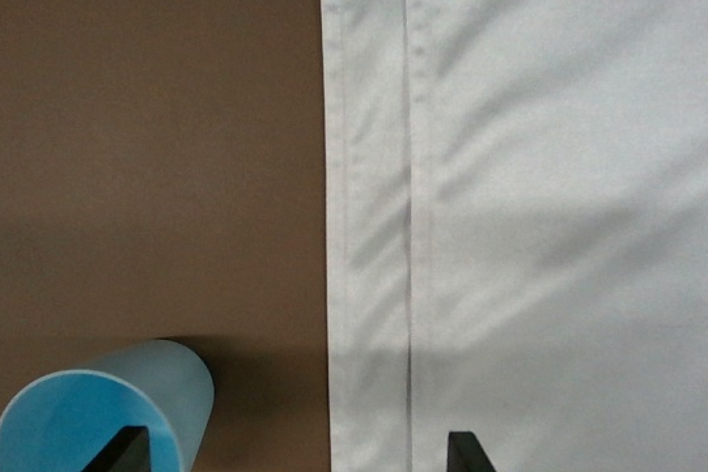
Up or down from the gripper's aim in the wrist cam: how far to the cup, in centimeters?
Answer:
0.9 centimeters up
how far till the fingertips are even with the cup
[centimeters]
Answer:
4.0 centimeters
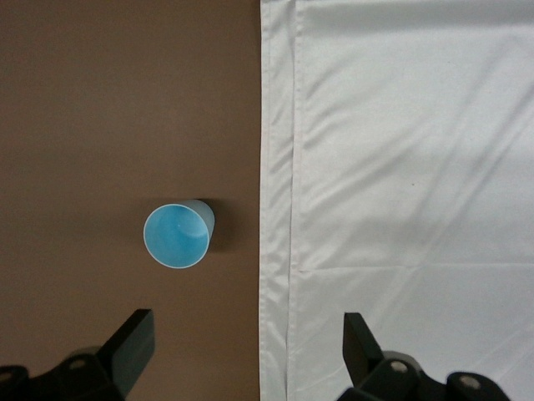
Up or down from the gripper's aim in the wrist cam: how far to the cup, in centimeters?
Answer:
0.2 centimeters up
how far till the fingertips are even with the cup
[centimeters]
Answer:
28.6 centimeters
